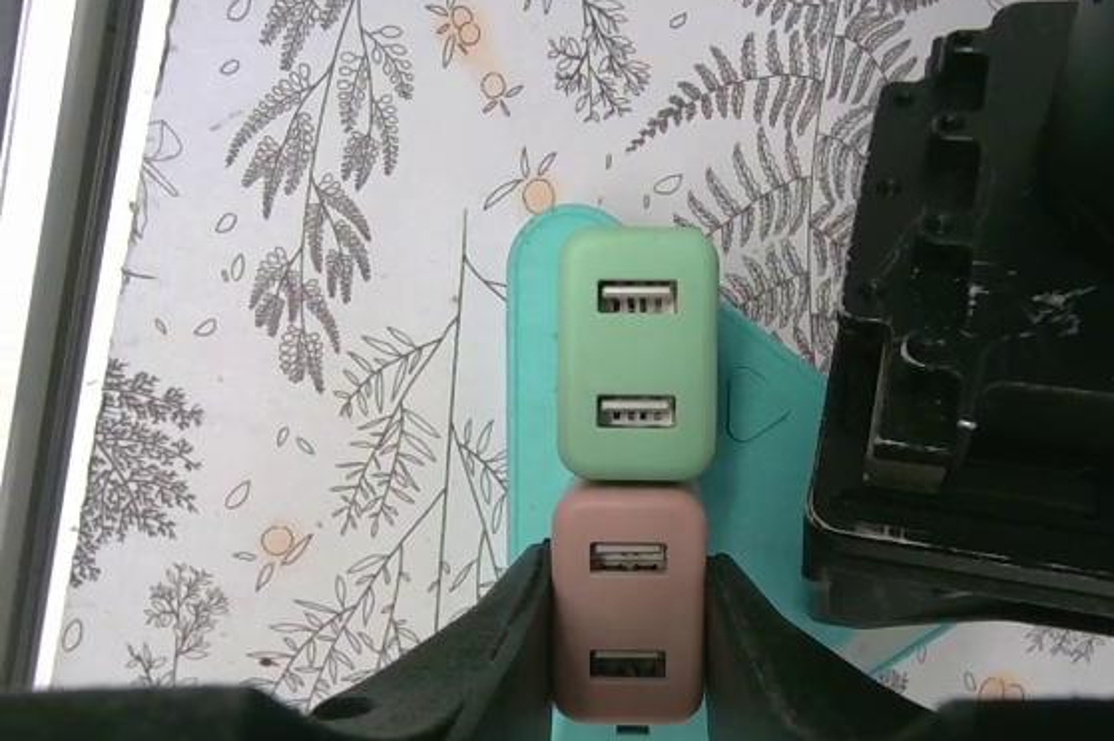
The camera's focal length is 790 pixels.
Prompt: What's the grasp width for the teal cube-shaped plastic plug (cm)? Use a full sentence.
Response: The span of the teal cube-shaped plastic plug from edge to edge is 2.6 cm.

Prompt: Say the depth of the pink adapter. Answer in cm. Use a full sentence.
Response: The distance from the camera to the pink adapter is 13.0 cm.

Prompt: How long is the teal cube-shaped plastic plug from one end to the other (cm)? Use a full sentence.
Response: At full length, the teal cube-shaped plastic plug measures close to 4.1 cm.

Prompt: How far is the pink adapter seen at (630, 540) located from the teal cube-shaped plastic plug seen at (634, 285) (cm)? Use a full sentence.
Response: Between the pink adapter seen at (630, 540) and the teal cube-shaped plastic plug seen at (634, 285), the distance is 4.2 cm.

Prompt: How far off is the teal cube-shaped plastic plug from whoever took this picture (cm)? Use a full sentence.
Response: The camera sees the teal cube-shaped plastic plug at a depth of 12.7 cm.

